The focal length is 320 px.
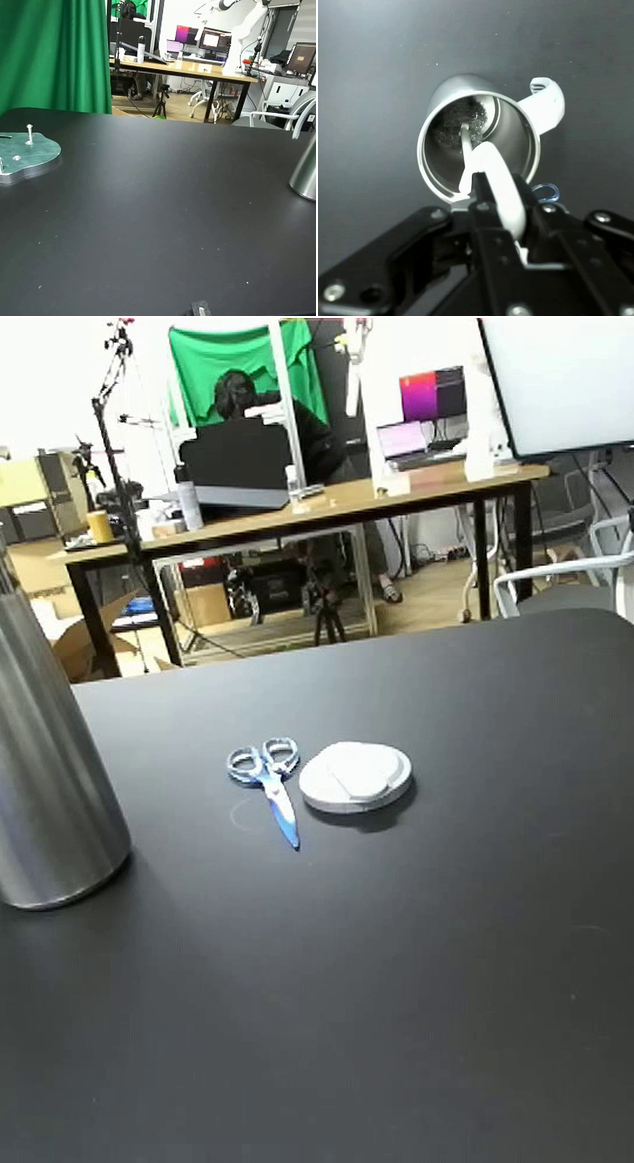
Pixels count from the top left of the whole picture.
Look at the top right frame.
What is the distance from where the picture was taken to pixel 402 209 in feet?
1.570

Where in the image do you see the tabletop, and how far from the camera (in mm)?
(354, 131), 441 mm

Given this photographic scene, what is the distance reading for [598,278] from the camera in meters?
0.085

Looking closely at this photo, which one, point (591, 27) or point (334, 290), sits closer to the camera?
point (334, 290)

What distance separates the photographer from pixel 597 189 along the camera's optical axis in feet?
1.618

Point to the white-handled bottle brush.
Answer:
(493,164)

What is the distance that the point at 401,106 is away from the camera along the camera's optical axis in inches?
17.21

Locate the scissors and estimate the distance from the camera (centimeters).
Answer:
[557, 193], 48.8 centimeters

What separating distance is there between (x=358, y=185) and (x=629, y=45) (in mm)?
415

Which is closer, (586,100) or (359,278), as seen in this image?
(359,278)

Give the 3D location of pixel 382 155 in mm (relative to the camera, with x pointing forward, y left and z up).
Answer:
(454, 135, 4)

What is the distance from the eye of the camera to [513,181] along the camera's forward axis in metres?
0.160

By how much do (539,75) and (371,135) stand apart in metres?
0.244

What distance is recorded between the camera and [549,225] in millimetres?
119

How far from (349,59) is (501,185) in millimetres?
350

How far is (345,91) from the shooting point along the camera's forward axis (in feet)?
1.398

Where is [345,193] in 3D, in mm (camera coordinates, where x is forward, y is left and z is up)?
(465, 195, -53)

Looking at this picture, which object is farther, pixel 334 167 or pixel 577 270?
pixel 334 167

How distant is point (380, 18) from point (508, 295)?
0.414 meters

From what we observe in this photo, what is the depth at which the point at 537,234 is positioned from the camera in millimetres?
127
